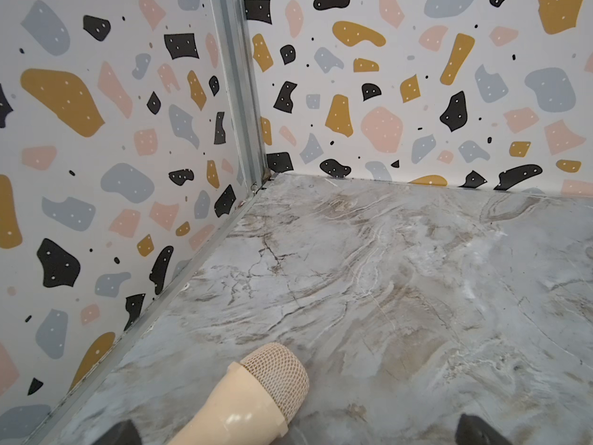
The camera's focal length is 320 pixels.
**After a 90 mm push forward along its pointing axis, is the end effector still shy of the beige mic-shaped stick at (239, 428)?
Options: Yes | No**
No

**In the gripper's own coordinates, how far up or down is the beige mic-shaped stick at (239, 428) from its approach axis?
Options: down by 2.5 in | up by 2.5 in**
down by 2.5 in

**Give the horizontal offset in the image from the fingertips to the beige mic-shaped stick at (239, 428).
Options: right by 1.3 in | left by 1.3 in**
left by 1.3 in

